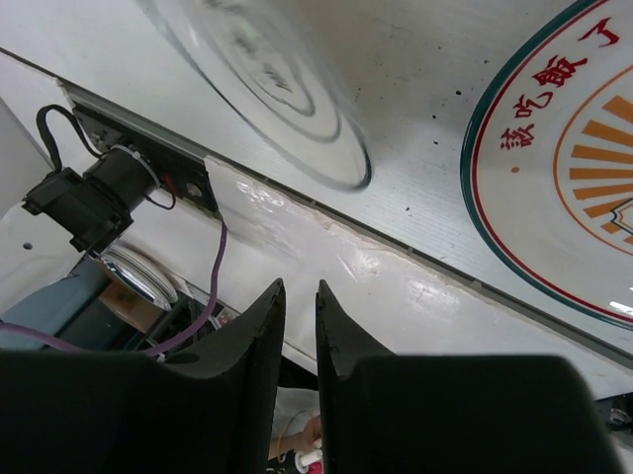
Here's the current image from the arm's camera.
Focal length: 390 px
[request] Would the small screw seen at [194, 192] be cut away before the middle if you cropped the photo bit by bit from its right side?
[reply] no
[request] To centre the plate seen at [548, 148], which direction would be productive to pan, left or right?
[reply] right
